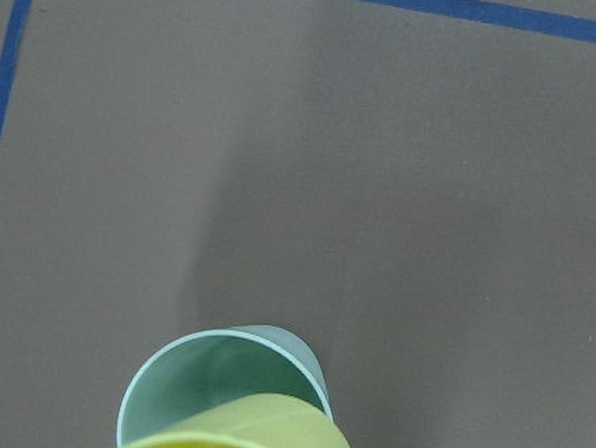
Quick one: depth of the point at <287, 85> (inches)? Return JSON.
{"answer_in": 12.0}
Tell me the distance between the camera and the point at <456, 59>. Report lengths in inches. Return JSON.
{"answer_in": 11.7}
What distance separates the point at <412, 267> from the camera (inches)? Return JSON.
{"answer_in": 11.7}
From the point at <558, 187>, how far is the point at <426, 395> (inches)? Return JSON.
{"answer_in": 4.5}
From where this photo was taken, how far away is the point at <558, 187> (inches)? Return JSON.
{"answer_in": 11.4}
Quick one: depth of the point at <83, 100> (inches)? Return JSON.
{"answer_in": 12.5}
